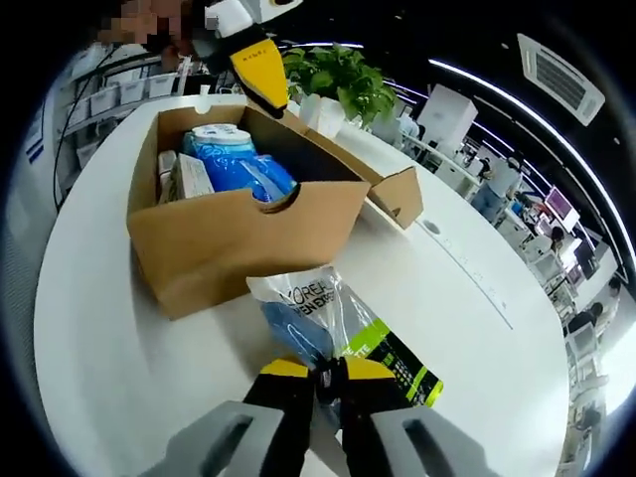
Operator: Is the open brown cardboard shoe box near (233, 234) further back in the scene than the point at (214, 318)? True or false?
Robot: false
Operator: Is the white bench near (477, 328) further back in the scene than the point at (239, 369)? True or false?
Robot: true
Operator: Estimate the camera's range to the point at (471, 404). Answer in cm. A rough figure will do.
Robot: 13 centimeters
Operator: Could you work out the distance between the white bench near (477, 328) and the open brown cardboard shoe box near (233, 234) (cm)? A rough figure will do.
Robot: 29 centimeters
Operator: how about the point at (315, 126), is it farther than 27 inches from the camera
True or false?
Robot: false
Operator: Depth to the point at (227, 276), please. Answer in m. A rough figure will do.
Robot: 0.12 meters
